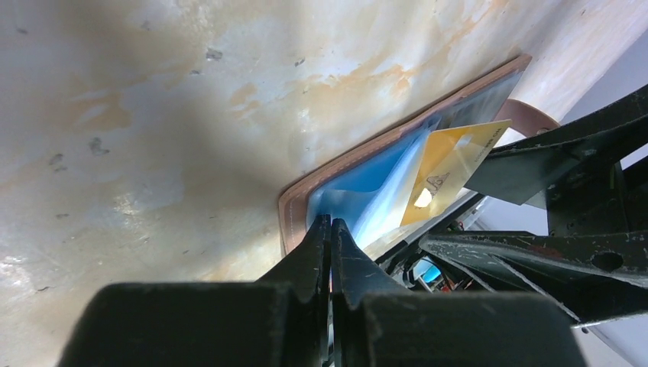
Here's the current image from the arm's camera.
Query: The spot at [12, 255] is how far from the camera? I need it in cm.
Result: Looking through the camera, the spot at [12, 255] is about 6.7 cm away.
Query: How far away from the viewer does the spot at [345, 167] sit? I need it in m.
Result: From the lens, the spot at [345, 167] is about 0.130 m away.
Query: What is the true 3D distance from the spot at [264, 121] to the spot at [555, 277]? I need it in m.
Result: A string stretched from the spot at [264, 121] to the spot at [555, 277] would measure 0.158 m.
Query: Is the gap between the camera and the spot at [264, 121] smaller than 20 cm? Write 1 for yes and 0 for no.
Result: 1
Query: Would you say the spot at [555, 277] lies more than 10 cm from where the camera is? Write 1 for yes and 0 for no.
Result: 1
